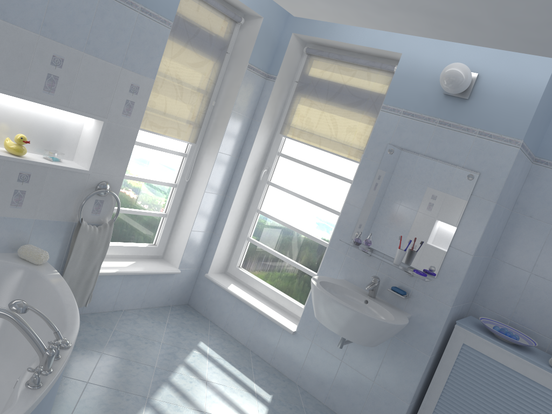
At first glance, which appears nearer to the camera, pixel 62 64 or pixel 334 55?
pixel 62 64

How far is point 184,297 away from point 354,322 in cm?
184

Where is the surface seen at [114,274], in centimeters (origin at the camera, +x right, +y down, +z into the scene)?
(-113, 47, 334)

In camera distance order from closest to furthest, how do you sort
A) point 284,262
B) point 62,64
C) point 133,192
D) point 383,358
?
point 62,64 → point 383,358 → point 133,192 → point 284,262

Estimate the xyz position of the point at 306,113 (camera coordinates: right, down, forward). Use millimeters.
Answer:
(242, -744, 3803)

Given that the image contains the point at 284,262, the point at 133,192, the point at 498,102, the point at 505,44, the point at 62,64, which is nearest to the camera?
the point at 505,44

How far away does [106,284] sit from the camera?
337cm

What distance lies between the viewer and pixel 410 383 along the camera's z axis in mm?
2948

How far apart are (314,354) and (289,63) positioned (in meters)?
2.25

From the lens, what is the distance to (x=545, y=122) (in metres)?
2.99

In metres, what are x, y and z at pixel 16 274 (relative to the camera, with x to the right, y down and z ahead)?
(-1.44, 0.38, 2.66)

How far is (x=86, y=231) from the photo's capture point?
9.88ft

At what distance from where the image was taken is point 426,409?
2.97 meters

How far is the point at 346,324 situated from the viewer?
8.91 feet

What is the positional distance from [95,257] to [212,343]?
3.52 feet

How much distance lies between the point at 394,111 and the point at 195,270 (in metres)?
2.06

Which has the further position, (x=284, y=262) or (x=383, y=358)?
(x=284, y=262)

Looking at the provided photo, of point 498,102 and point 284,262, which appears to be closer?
point 498,102

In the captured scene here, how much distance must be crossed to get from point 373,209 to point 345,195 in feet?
1.33

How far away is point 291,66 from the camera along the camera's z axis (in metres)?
3.87

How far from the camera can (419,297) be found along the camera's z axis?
297cm

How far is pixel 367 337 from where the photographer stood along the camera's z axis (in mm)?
2708

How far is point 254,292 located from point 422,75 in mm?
2116
